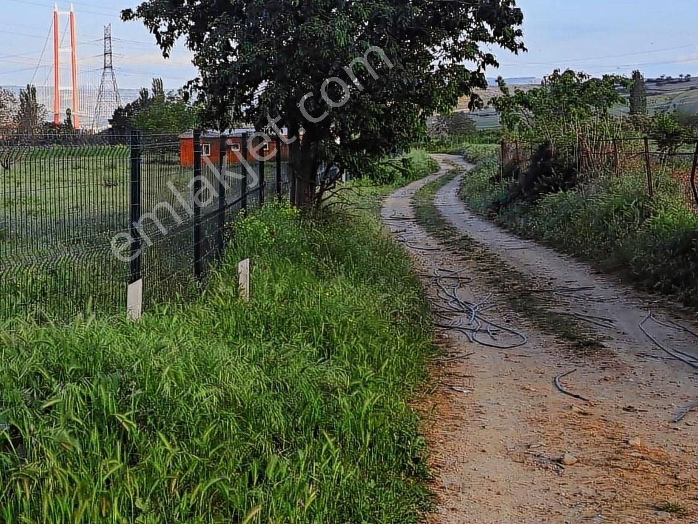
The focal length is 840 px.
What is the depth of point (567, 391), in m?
6.70
